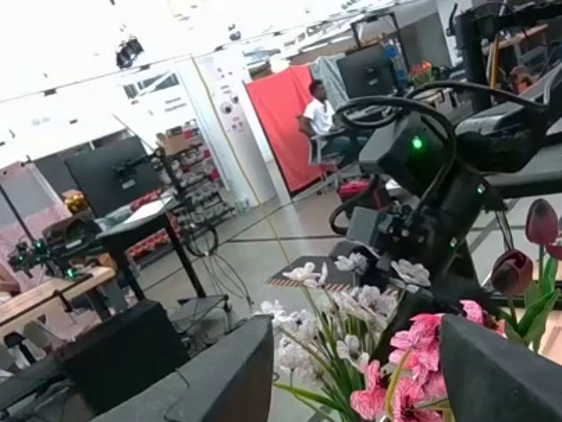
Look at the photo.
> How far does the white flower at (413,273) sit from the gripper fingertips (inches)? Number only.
11.3
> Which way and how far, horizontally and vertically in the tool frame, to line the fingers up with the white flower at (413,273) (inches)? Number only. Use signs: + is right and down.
2.8, 3.6
